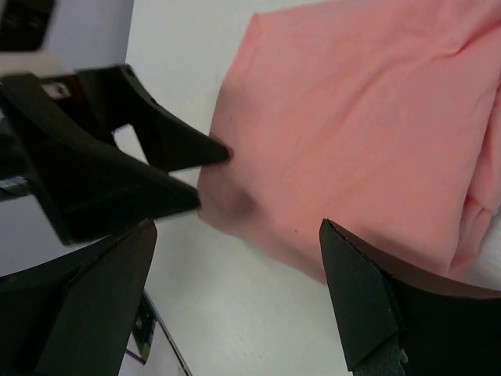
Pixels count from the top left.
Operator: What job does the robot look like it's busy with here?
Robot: Folding or handling cloth
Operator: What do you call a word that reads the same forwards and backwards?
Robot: A word that reads the same in both directions is called a palindrome.
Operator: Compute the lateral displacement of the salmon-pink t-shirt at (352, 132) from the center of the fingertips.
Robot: Right: 75mm
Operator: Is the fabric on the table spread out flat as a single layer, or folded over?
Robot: The fabric looks folded over, with rounded folds along its edges.
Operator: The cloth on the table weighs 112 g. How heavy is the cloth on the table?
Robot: The cloth weighs 112 g.
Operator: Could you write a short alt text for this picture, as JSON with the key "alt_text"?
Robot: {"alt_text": "Black gripper fingers near a piece of pink cloth on a pale surface"}
